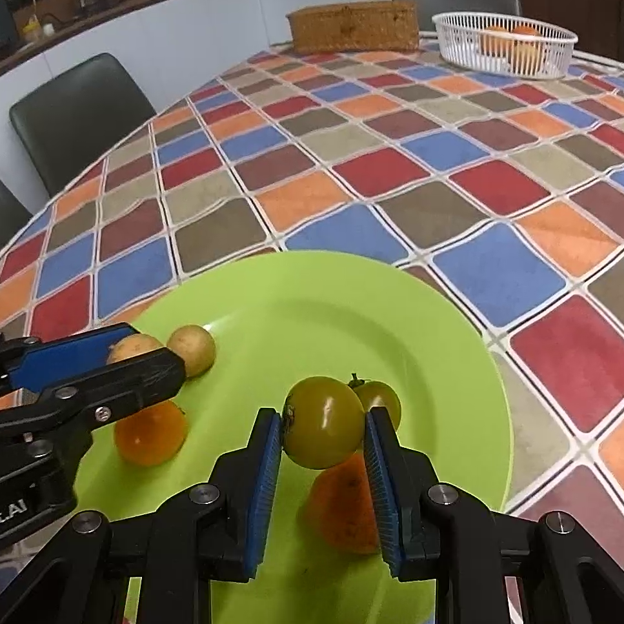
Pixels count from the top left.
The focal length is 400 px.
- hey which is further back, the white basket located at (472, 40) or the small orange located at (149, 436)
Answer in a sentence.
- In terms of distance to the camera, between the white basket located at (472, 40) and the small orange located at (149, 436) the larger belongs to the white basket.
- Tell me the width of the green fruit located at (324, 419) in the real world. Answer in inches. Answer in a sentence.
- In reality, the green fruit located at (324, 419) is 0.9 inches wide.
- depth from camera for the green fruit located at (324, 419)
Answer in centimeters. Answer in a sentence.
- The depth of the green fruit located at (324, 419) is 11.0 centimeters.
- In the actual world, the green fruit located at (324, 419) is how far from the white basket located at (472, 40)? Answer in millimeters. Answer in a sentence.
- distance from the green fruit located at (324, 419) to the white basket located at (472, 40) is roughly 625 millimeters
